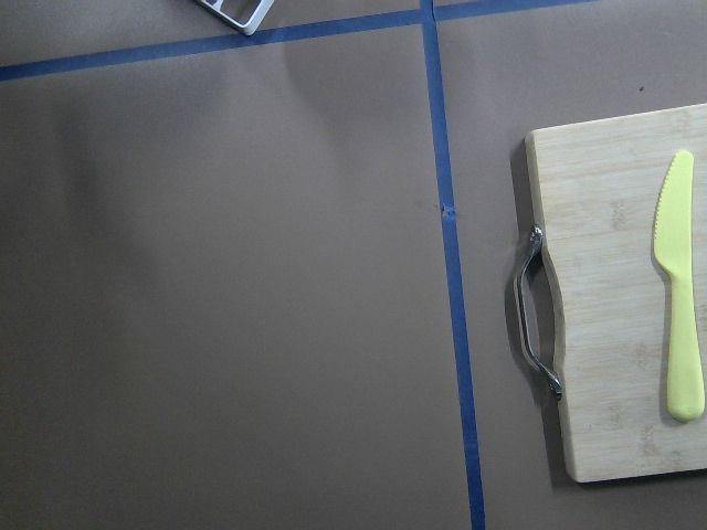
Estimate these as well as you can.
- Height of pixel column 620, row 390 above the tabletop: 15 mm.
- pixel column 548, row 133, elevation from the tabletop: 15 mm.
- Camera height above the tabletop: 348 mm.
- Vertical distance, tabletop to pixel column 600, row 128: 16 mm.
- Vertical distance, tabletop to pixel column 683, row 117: 17 mm.
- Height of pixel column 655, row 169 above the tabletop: 17 mm.
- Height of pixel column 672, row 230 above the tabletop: 18 mm.
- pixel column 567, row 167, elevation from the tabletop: 16 mm.
